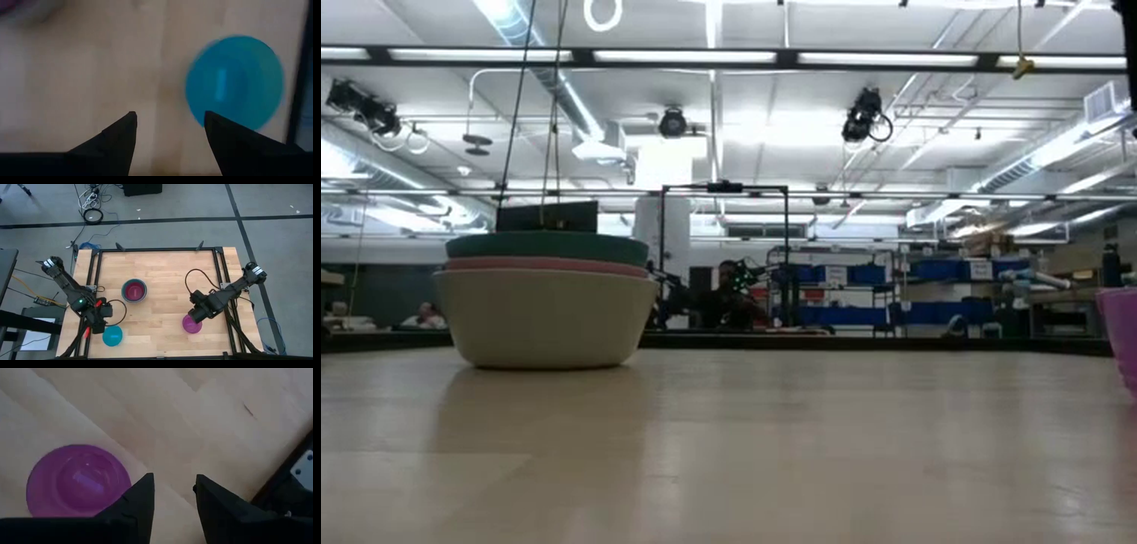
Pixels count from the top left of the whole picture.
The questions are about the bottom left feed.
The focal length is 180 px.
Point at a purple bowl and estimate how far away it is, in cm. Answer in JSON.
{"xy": [79, 480], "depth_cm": 26.2}
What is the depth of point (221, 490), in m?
0.082
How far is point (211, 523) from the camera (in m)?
0.081
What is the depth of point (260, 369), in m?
0.284
